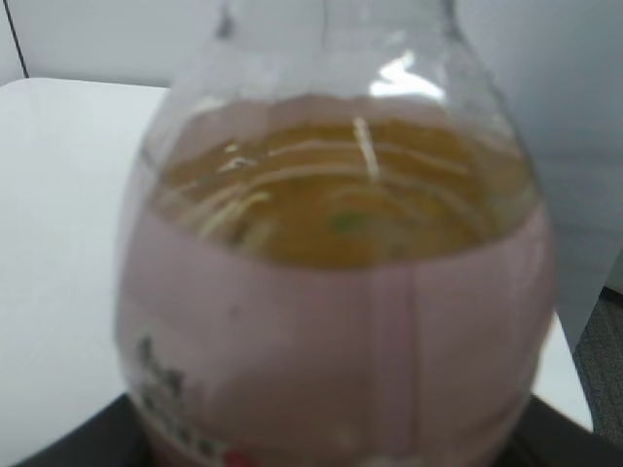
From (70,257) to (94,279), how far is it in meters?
0.03

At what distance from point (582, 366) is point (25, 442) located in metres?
0.92

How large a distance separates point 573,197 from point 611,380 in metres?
0.55

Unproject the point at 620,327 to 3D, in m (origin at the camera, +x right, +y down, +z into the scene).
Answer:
(0.603, 0.214, 0.942)

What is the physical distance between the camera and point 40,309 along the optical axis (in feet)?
0.84

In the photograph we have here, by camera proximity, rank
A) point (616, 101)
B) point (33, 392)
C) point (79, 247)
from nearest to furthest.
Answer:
point (33, 392) < point (79, 247) < point (616, 101)

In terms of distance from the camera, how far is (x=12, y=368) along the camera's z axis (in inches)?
8.91

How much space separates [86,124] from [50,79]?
147 millimetres

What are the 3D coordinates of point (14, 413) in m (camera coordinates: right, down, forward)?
(-0.127, 0.084, 0.206)

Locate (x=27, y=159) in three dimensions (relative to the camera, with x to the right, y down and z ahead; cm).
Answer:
(-23.1, -4.8, 39.3)

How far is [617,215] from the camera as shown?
482mm

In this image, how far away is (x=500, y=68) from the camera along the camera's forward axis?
1.391 ft

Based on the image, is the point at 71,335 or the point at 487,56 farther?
the point at 487,56

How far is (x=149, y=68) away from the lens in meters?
0.52

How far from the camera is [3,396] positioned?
0.21 meters

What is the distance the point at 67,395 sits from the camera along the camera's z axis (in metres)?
0.21

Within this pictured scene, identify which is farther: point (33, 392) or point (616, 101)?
point (616, 101)

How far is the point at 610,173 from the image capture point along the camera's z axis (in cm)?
45.7

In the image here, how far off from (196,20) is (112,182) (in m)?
0.21

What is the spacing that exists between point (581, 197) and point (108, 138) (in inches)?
17.81

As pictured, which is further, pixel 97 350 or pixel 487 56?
pixel 487 56

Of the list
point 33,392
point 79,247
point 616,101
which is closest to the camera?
point 33,392

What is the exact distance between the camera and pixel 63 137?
1.396ft
